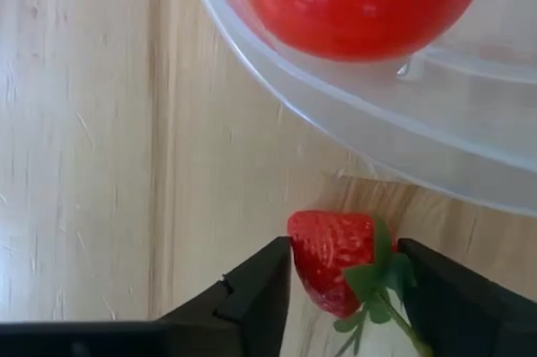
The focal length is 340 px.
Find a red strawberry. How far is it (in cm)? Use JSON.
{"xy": [333, 236], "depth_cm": 10.1}
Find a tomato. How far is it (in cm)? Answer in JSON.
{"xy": [347, 30], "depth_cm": 7.4}
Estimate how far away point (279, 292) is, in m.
0.084
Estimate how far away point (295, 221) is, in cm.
11.3
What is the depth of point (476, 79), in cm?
10.3
